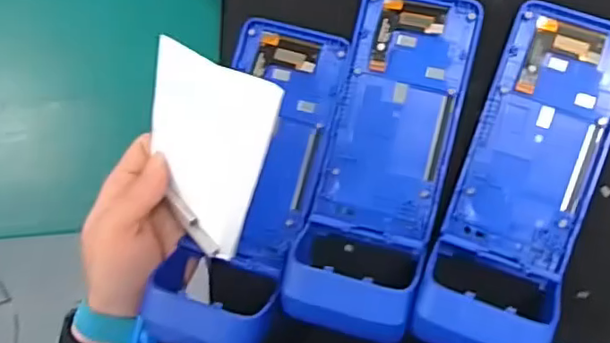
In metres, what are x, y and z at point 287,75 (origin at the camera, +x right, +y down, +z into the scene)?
(-0.011, -0.068, 0.409)

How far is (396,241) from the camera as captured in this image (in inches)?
14.61

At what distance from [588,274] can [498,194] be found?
8.0 centimetres

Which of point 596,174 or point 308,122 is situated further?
point 308,122

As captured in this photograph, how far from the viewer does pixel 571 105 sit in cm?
35.2

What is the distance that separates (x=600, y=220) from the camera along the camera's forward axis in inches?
14.17

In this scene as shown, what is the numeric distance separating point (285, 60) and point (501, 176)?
0.169 m

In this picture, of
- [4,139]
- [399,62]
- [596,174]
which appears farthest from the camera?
[4,139]

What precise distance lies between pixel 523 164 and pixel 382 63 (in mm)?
115

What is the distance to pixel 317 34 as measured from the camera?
404 millimetres

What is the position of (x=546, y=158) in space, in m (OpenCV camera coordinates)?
(0.157, -0.009, 0.355)

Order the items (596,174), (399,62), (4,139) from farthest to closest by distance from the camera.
(4,139)
(399,62)
(596,174)

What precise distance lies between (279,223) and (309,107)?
0.275ft

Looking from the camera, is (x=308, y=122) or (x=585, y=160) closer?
(x=585, y=160)

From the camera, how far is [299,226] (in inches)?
15.64

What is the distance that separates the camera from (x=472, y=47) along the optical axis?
14.46 inches

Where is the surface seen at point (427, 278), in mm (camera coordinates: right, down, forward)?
(74, 64, 338)

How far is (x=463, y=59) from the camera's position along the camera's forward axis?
1.210ft

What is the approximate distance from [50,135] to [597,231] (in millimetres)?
1085

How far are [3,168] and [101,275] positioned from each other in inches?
34.15

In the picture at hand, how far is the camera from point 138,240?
1.285ft

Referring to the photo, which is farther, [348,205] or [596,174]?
[348,205]

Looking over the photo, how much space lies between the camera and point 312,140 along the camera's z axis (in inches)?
15.78
